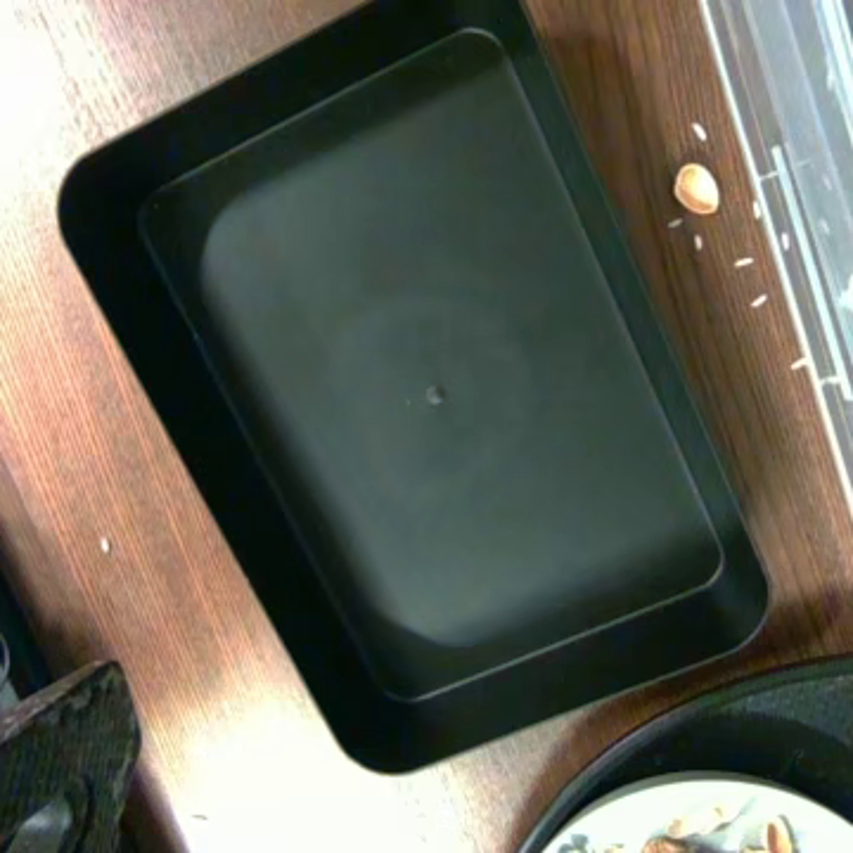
Please check if the fingers are aligned to the tray at x=347, y=238 within 45 millimetres. (yes/no)

no

How far ahead of your fingertips is the tray at x=347, y=238, counting only the way the gripper faces? In mm, please. A rough figure will do.

245

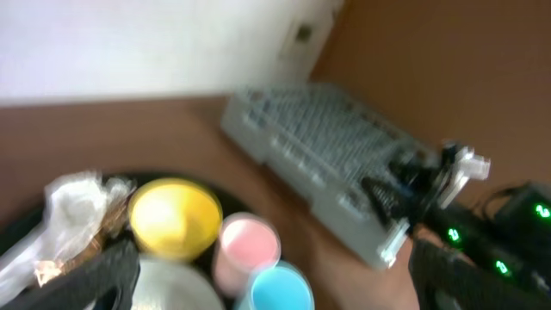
How far ahead of your fingertips is the black tray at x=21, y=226, counting only the way the gripper faces? In mm, please. A rough figure will do.

188

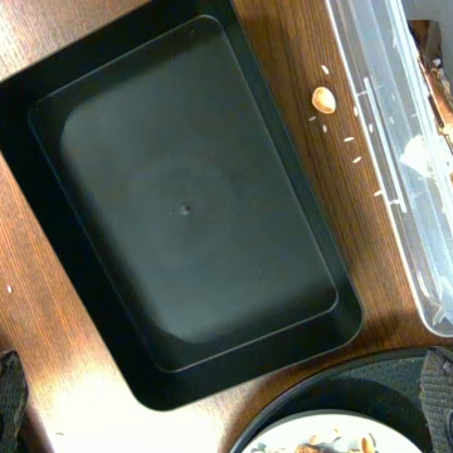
How far ahead of your fingertips is the tray at x=137, y=127, counting only the way the gripper faces? In mm, please. A rough figure will do.

245

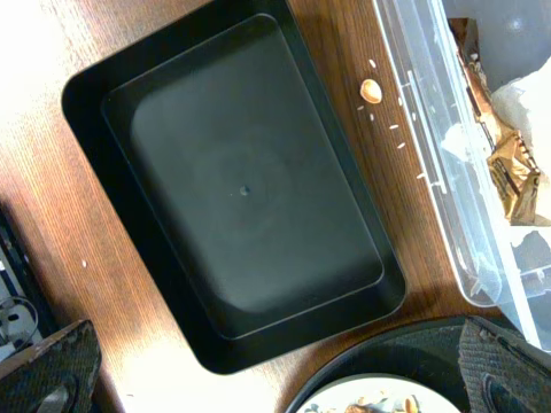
How far ahead of your fingertips is the tray at x=201, y=115, counting only the way the gripper faces? In mm, please. A rough figure will do.

245

